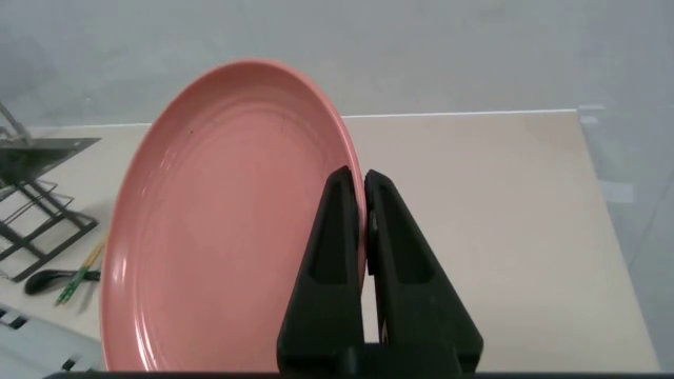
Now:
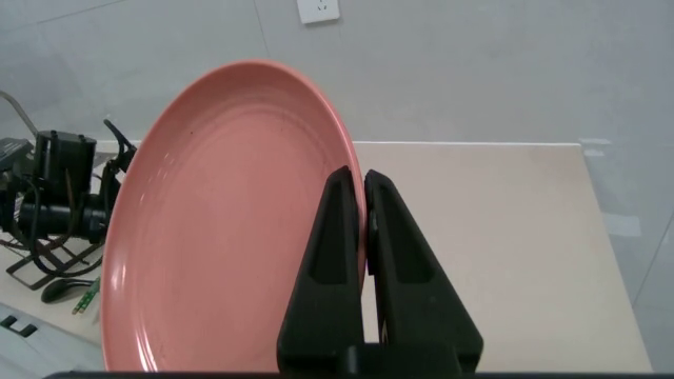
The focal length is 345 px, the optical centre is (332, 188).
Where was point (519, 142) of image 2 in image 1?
[513, 111]
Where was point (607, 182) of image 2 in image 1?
[602, 149]
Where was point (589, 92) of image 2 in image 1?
[585, 54]
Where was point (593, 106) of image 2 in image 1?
[589, 70]
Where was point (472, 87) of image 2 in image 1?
[463, 55]
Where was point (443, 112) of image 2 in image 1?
[434, 82]
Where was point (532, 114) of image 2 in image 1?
[525, 80]
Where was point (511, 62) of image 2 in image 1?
[503, 26]
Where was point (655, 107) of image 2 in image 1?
[654, 68]
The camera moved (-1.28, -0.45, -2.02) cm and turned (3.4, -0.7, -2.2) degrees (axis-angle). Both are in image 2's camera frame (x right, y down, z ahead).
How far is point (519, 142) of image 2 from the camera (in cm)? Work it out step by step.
In image 1: (513, 111)
Lens distortion: small
Without the rotation = (513, 111) rotated by (-3.4, 0.7, 2.2) degrees = (519, 139)
Disparity in y = 139 − 142 = -3 px, too small to triangulate
Depth by eye ≈ 65.0 cm
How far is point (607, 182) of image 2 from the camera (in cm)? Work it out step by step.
In image 1: (602, 149)
Lens distortion: small
Without the rotation = (602, 149) rotated by (-3.4, 0.7, 2.2) degrees = (609, 180)
Disparity in x = 609 − 607 = 2 px, too small to triangulate
Depth by eye ≈ 62.6 cm
